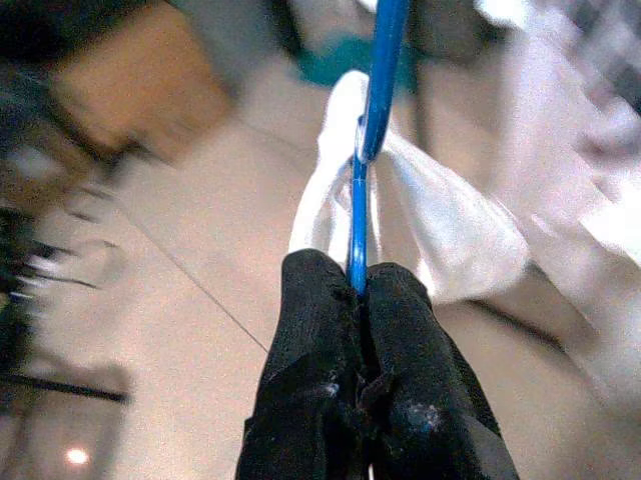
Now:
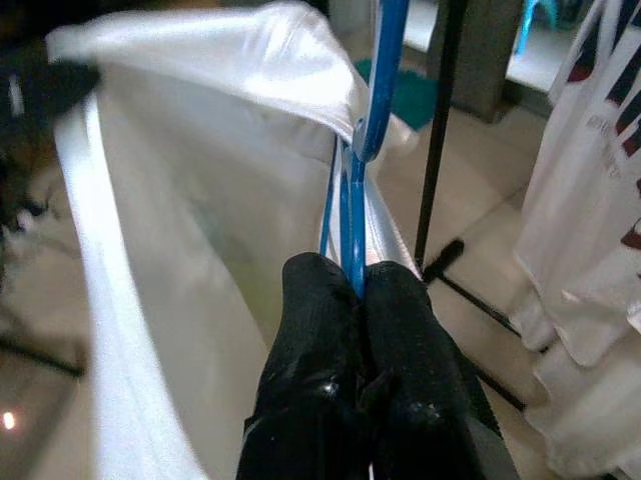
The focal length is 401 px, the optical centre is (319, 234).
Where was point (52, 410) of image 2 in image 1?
[107, 436]
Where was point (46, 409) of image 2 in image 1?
[102, 436]
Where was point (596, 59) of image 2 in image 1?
out of view
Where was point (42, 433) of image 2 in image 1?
[103, 459]
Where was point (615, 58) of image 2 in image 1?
out of view
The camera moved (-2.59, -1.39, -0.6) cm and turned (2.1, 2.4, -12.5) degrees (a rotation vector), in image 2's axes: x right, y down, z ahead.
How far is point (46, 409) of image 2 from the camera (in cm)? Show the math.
In image 1: (102, 436)
Lens distortion: small
Corrected for the turn = (102, 436) rotated by (-2.1, -2.4, 12.5) degrees = (33, 404)
Disparity in x = 33 - 46 = -13 px
Pixels from centre = 33 - 319 = -286 px
Depth = (focal length * move right - pixels from centre * move ahead) / disparity = (401 * (-2.59) - (-286) * (-0.6)) / (-13) = (-1038.59 - 171.6) / (-13) = -1210.19 / (-13) = 93.1 cm
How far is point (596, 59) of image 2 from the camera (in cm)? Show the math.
In image 1: out of view, so can't triangulate
Estimated depth ≈ 47.2 cm
